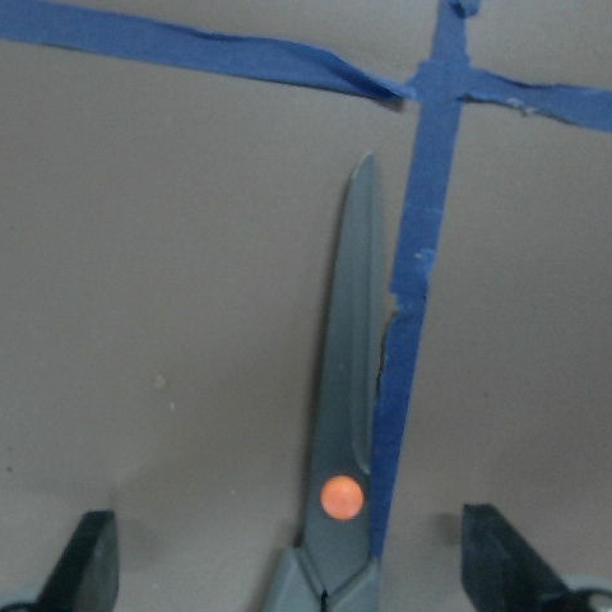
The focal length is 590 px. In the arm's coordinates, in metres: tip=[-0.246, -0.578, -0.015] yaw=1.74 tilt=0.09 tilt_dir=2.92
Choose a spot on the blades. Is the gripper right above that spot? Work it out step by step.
Blades: pixel (347, 408)
Spot straight below the gripper: (284, 521)
Gap right in the picture ~ 0.014 m
Gap up in the picture ~ 0.034 m
Picture right, in the arm's axes = (cos(yaw), sin(yaw)) = (cos(1.74), sin(1.74)) = (-0.168, 0.986)
Picture up, in the arm's axes = (-sin(yaw), cos(yaw)) = (-0.986, -0.168)
Move = gap right * picture right + gap up * picture up = 0.014 * (-0.168, 0.986) + 0.034 * (-0.986, -0.168) = (-0.036, 0.008) m
Goal = tip + move = (-0.246, -0.578) + (-0.036, 0.008) = (-0.282, -0.570) m
Length of the move = sqrt((-0.036)**2 + 0.008**2) = 0.037 m
Lined up (within 0.02 m)? 0.037 >= 0.02, so no
